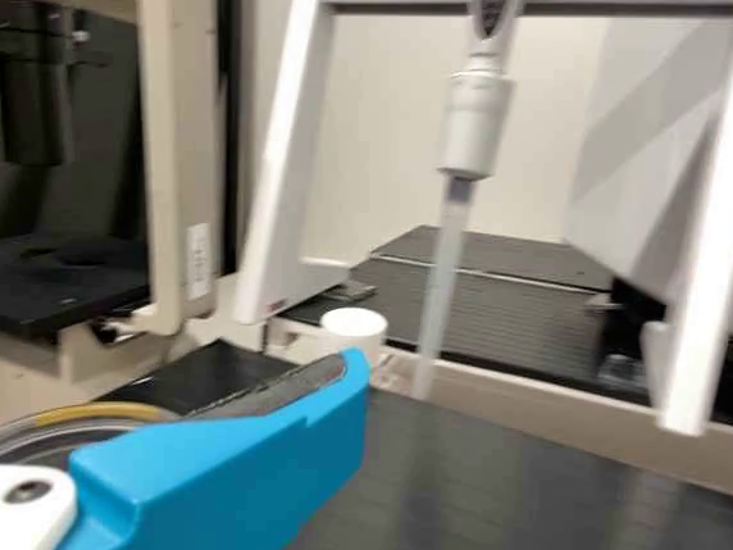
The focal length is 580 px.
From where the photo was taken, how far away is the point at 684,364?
31.3 centimetres

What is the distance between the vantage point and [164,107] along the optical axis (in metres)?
0.379

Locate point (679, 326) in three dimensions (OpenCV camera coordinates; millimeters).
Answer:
(170, 28, 318)

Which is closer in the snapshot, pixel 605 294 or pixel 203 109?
pixel 203 109

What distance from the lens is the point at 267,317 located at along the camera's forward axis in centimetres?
46.8

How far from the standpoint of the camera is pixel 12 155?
428 millimetres

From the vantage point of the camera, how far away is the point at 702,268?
1.021 feet

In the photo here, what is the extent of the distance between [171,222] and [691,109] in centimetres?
36.4

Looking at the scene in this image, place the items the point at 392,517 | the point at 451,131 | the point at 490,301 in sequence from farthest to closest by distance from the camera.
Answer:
the point at 490,301
the point at 451,131
the point at 392,517

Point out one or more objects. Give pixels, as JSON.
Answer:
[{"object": "clear petri dish", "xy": [72, 421]}]

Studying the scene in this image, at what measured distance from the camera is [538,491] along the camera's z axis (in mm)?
252

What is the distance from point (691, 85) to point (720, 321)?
0.188m

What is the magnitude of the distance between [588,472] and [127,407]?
21.7cm

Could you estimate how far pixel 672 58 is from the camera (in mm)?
446

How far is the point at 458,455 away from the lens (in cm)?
27.6

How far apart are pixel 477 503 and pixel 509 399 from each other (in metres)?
0.167

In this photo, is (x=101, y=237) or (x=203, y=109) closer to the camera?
(x=203, y=109)

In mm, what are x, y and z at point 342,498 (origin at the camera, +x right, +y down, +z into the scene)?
(-10, 92, 237)
